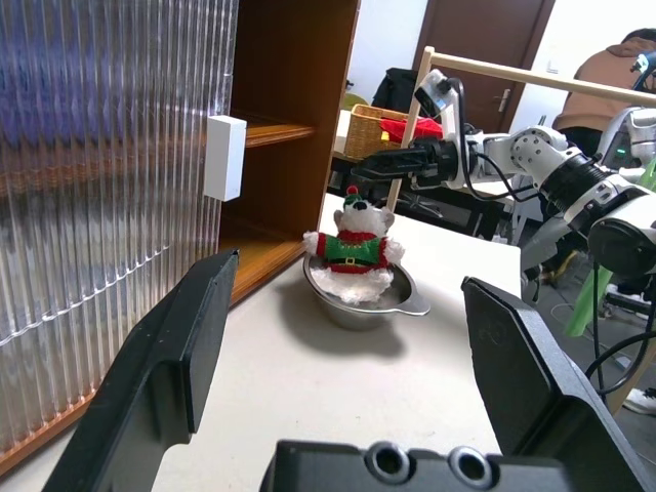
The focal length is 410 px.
Farther one, point (x=209, y=196) or point (x=393, y=294)? Point (x=393, y=294)
What's the distance to point (x=282, y=128) from the camera position, in m? No need to be exact. Approx. 0.44 m
How far is point (x=393, y=294) located from point (x=282, y=128), in m? No need to be exact. Approx. 0.23 m
closer to camera: point (x=181, y=380) or point (x=361, y=240)? Point (x=181, y=380)
Compare the depth of point (x=333, y=277) and point (x=39, y=328); which is closer to the camera? Point (x=39, y=328)
